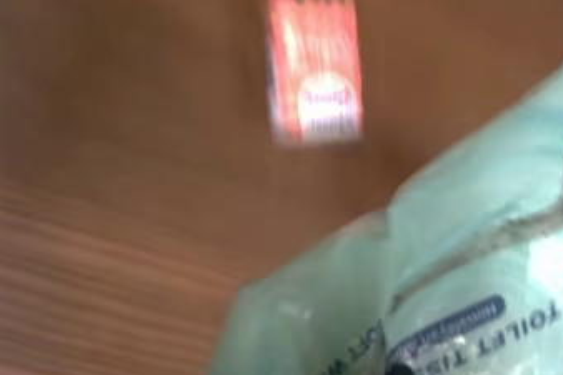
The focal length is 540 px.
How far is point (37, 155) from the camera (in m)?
0.285
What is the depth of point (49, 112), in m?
0.287
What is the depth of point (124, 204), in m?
0.304
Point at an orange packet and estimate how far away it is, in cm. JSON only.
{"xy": [313, 45], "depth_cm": 32.1}
